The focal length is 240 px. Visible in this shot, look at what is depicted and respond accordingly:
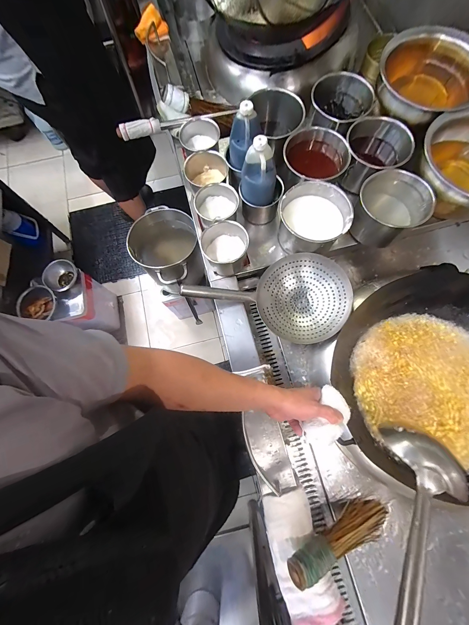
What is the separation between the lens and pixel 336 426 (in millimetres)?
438

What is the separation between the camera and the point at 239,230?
2.174 ft

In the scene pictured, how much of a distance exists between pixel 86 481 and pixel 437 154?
42.64 inches

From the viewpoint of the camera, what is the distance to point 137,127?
0.79 metres

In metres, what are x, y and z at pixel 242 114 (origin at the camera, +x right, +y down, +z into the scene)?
(0.020, -0.468, 0.577)

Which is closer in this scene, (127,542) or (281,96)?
(127,542)

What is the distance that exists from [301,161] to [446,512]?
1.00m

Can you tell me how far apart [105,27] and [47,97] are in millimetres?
1307

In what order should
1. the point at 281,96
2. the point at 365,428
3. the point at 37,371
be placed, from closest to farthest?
the point at 37,371 < the point at 365,428 < the point at 281,96

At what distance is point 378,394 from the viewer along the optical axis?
0.55 m

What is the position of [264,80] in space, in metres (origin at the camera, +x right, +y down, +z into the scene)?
(0.110, -0.842, 0.887)

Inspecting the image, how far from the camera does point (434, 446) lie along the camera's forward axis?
416 mm

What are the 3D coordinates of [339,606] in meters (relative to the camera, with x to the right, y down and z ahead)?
(0.210, 0.590, 0.490)

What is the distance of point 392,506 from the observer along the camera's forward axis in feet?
1.94

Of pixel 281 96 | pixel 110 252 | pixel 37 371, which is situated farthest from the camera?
pixel 110 252

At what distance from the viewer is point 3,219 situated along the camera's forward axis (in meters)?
1.29

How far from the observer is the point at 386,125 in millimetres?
683

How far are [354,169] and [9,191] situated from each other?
1.71 m

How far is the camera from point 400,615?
0.27m

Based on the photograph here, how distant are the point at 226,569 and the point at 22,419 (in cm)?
123.8

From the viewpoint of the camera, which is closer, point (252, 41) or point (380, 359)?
point (380, 359)

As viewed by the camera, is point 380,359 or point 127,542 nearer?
point 127,542

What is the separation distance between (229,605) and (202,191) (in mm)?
1525
